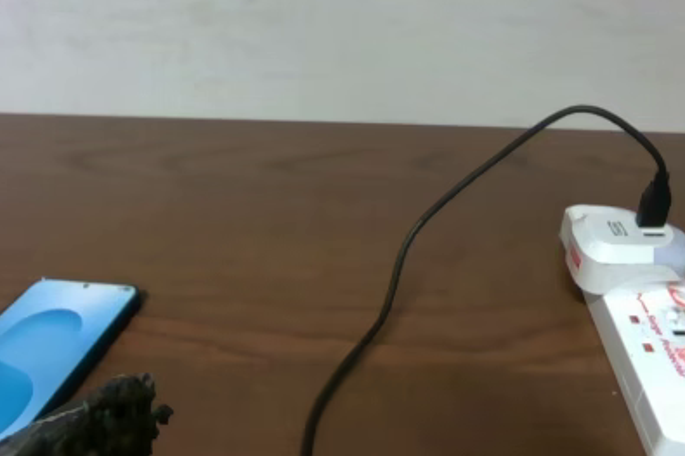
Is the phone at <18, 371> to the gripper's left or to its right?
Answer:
Going by the photo, left.
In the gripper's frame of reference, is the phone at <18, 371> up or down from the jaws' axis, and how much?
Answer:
Move the gripper 0.132 m down.
